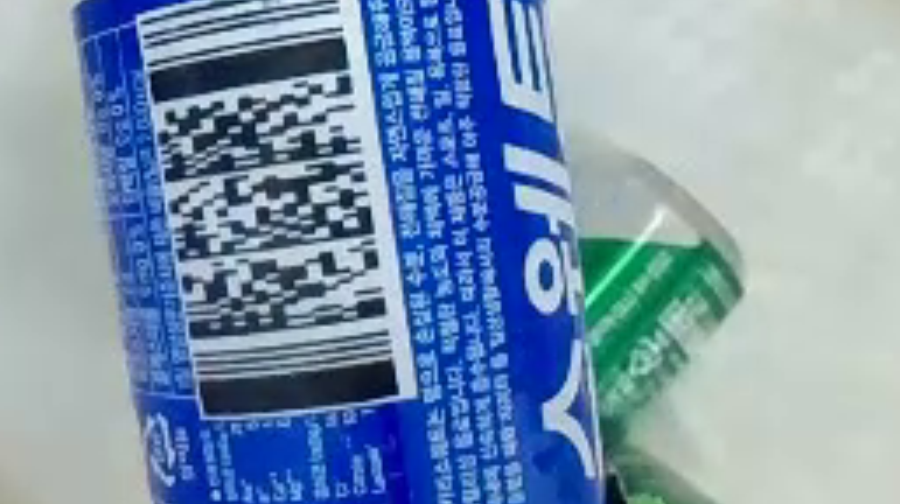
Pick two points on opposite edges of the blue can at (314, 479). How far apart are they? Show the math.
Actual size ≈ 4.4 cm
Endpoints: (155, 502), (595, 441)
Size in pixels = √((595 - 155)² + (502 - 441)²) = 444 px
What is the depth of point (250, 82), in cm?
11.3
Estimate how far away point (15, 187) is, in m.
0.297
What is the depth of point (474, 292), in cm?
11.6
